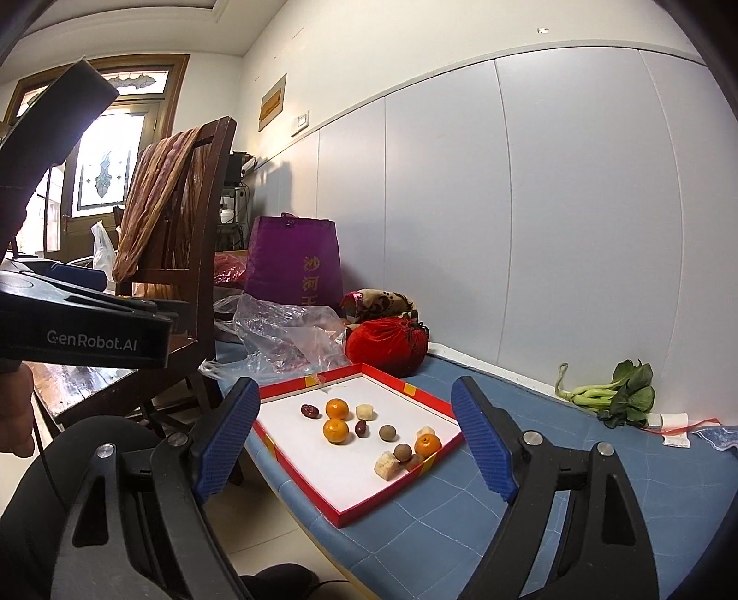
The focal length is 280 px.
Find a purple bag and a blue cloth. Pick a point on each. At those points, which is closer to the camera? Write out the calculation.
Purple bag: pixel (293, 265), depth ≈ 68.1 cm
Blue cloth: pixel (416, 524), depth ≈ 22.0 cm
Depths: 22.0 < 68.1
Closer to the camera: blue cloth
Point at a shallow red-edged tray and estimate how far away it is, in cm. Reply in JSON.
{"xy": [336, 476], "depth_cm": 29.3}
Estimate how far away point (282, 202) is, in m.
1.36
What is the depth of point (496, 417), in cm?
8.6
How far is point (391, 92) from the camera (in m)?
0.72
